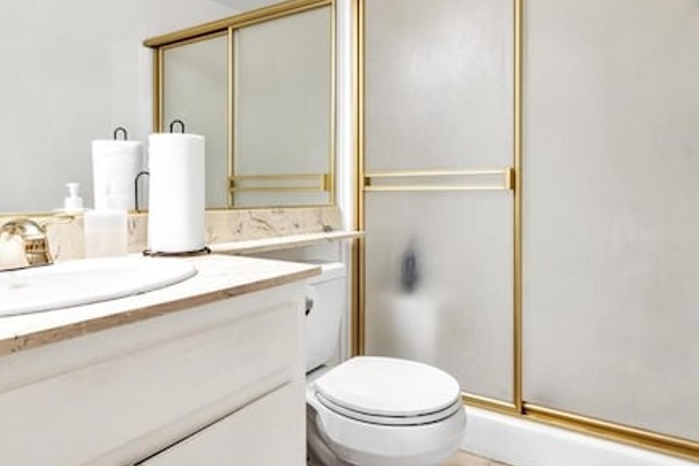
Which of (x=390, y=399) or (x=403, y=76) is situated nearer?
(x=390, y=399)

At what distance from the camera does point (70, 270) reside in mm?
915

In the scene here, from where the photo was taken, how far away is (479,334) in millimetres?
1670

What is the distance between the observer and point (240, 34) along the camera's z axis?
155 cm

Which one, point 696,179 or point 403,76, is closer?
point 696,179

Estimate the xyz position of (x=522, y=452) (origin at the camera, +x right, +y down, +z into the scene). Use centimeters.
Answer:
(62, 77, 153)

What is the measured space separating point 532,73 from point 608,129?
34 centimetres

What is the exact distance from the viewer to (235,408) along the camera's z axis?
0.79 metres

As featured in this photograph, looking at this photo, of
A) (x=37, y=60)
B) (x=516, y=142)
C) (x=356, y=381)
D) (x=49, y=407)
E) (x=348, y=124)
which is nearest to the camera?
(x=49, y=407)

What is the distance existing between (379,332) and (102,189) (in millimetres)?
1209

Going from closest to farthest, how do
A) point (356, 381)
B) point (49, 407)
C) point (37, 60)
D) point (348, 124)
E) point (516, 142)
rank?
1. point (49, 407)
2. point (37, 60)
3. point (356, 381)
4. point (516, 142)
5. point (348, 124)

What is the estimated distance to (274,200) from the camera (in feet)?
5.69

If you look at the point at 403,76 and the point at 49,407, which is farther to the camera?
the point at 403,76

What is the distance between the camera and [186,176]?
1.12 metres

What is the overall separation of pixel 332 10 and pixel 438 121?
2.36 ft

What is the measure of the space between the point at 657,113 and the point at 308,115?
130 centimetres

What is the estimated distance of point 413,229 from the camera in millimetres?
1818

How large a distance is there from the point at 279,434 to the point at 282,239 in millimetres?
767

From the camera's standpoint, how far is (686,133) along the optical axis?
1.21 meters

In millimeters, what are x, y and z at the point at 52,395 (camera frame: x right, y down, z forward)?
(-340, 187, 566)

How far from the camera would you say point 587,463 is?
1.40 metres

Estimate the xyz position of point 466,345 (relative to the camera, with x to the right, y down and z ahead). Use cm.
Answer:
(47, 44, 171)

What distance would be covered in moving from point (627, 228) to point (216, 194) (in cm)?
135
